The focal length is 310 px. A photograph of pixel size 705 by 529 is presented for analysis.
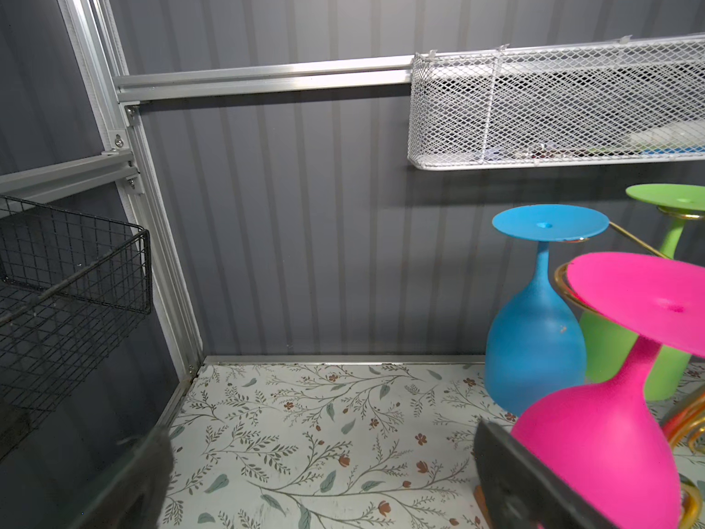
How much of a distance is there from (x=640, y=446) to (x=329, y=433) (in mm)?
385

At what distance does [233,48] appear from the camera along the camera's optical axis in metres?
0.419

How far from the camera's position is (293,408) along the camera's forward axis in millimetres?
508

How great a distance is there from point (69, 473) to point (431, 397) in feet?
1.693

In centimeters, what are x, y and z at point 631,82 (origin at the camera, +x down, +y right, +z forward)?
(-19.1, 31.0, 37.9)

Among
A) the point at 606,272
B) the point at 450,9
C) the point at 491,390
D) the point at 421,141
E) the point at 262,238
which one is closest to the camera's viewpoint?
the point at 606,272

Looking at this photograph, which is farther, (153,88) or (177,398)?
(177,398)

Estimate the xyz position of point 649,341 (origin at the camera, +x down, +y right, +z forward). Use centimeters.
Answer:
(3.4, 13.9, 16.1)

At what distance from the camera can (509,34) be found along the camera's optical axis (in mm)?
425

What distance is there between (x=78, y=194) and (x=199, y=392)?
13.79 inches

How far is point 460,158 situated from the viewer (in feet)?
1.190

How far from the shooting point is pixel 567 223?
259 millimetres

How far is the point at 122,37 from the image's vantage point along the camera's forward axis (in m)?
0.407

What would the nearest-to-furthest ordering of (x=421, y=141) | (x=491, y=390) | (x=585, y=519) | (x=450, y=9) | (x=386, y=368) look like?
(x=585, y=519) → (x=491, y=390) → (x=421, y=141) → (x=450, y=9) → (x=386, y=368)

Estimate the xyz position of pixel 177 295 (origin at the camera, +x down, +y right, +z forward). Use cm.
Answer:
(5.6, -33.6, 56.3)

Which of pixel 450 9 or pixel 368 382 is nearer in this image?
pixel 450 9

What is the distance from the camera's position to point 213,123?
0.456 meters

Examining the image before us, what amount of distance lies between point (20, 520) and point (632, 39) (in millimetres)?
876

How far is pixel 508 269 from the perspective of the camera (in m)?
0.571

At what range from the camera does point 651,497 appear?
0.163 meters

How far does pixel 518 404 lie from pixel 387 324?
32.8 centimetres

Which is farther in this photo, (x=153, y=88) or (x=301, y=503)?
(x=153, y=88)

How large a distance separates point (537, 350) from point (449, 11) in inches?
15.58
